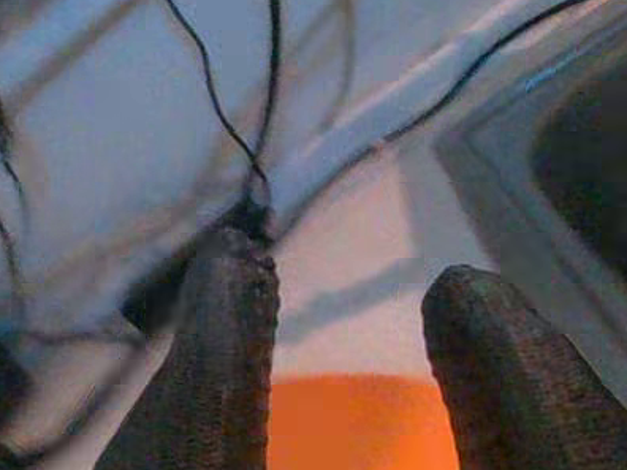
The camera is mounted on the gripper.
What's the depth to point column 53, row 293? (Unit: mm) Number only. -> 547
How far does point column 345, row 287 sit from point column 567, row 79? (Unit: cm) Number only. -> 18.8
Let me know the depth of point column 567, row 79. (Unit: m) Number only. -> 0.385
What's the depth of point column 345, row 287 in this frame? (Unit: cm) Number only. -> 33.9
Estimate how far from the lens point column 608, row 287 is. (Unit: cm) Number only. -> 21.3
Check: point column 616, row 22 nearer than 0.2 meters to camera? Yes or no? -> no
